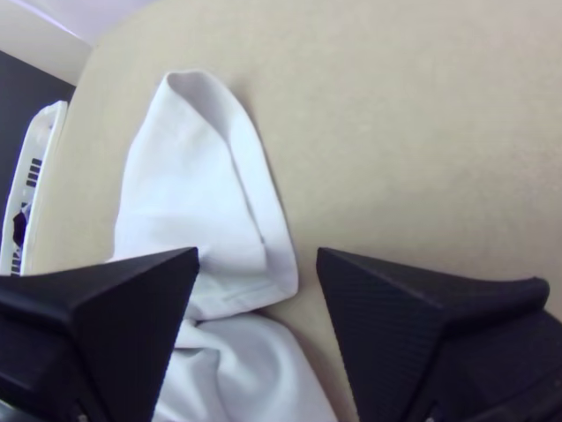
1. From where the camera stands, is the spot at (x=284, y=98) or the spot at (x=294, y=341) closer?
the spot at (x=294, y=341)
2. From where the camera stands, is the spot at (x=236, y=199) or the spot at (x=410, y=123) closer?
the spot at (x=410, y=123)
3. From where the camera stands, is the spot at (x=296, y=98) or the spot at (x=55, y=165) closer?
the spot at (x=296, y=98)
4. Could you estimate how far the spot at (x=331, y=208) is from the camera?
139 mm
